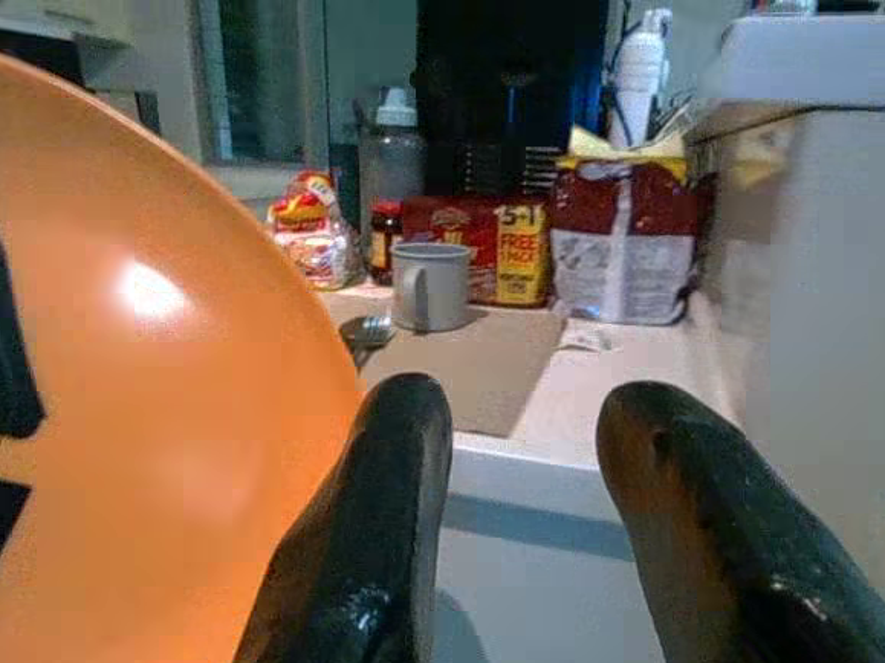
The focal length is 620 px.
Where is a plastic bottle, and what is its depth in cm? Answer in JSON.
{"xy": [393, 145], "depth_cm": 83.1}
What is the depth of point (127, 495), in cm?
21.3
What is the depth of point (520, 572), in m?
0.400
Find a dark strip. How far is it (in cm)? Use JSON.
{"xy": [16, 492], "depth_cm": 20.0}
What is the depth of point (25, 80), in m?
0.199
